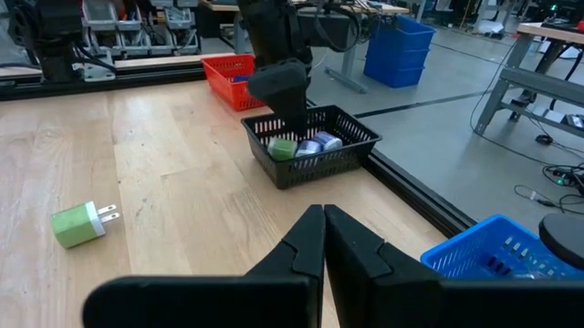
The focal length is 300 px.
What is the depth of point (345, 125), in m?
0.424
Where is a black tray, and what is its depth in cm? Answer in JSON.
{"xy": [301, 169], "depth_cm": 34.4}
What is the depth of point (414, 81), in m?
2.929
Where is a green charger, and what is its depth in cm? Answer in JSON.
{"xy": [78, 222], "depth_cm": 26.3}
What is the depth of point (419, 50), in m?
2.697
